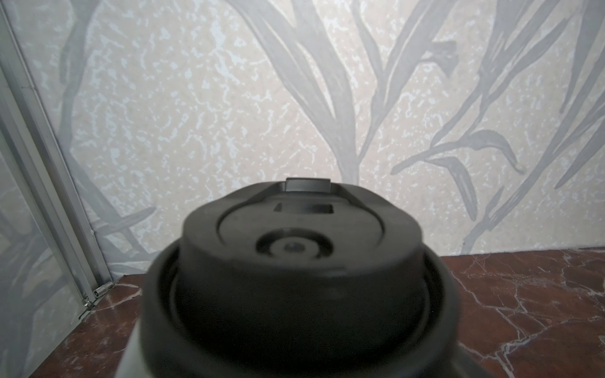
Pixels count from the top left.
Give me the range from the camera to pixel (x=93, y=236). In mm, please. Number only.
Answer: 303
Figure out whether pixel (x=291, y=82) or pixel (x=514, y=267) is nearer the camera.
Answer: pixel (x=291, y=82)
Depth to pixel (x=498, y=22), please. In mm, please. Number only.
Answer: 261
